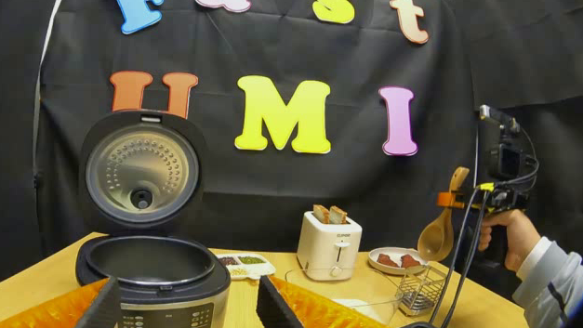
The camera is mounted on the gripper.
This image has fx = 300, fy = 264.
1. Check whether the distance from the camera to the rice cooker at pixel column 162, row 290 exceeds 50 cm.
no
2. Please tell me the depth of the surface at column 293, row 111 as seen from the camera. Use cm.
About 97.2 cm from the camera.
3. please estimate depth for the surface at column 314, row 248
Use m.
It's roughly 0.656 m from the lens.
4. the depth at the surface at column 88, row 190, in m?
Looks like 0.390 m.
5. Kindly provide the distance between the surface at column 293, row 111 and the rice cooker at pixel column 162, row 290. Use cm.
The distance is about 78.1 cm.
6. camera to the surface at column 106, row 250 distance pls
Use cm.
The camera is 39.0 cm from the surface at column 106, row 250.
